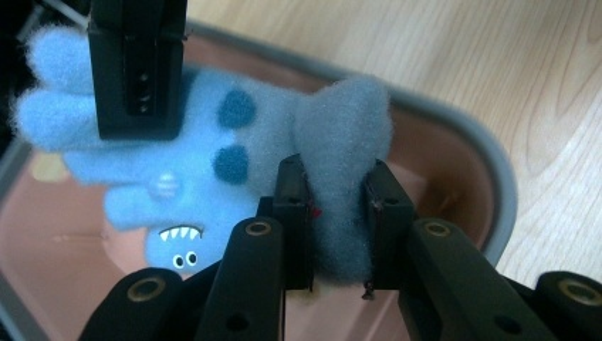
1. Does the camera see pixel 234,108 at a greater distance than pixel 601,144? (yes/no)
no
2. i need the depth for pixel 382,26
Relative to the camera, pixel 382,26 sits at a depth of 23.2 cm.
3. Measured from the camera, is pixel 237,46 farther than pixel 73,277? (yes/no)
no
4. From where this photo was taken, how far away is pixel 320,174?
The picture puts pixel 320,174 at a depth of 8.7 cm.
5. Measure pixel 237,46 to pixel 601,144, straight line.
From pixel 237,46 to pixel 601,144 it is 20.5 cm.
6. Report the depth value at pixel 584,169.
Relative to the camera, pixel 584,169 sits at a depth of 16.8 cm.
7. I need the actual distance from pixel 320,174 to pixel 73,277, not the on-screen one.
As the crow flies, pixel 320,174 to pixel 73,277 is 22.3 cm.
